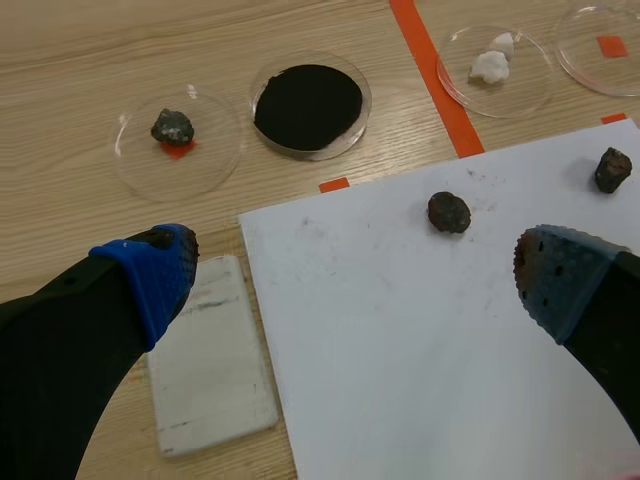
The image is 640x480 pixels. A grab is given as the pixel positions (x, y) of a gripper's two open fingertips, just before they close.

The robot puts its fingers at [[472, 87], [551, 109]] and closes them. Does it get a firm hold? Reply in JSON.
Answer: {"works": false, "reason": "misses"}

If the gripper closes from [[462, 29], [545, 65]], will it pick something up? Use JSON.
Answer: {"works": false, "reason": "misses"}

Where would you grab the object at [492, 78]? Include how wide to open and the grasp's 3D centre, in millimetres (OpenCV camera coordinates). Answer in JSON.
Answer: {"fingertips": [[445, 57], [532, 88]], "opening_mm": 70, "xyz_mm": [128, -135, 302]}

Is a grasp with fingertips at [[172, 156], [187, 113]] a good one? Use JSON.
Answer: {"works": true}

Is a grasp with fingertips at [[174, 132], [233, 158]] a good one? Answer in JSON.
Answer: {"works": false, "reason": "finger_hits_object"}

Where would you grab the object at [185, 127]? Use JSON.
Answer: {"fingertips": [[164, 158], [186, 110]]}

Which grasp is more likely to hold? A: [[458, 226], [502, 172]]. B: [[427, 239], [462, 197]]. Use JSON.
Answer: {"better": "B", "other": "finger_hits_object"}

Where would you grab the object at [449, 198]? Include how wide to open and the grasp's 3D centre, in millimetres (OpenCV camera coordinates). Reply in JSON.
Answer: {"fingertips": [[427, 248], [462, 188]], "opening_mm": 51, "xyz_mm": [80, -20, 257]}

